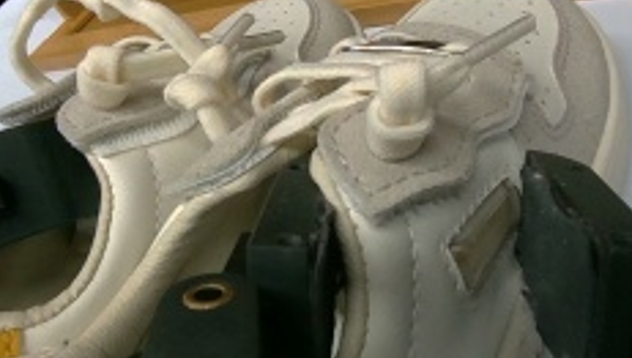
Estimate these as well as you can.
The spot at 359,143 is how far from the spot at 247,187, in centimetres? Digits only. 2.1
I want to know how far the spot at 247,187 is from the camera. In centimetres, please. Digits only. 9.9
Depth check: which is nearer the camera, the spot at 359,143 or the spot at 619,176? spot at 359,143
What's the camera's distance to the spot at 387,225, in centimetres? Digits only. 8.1
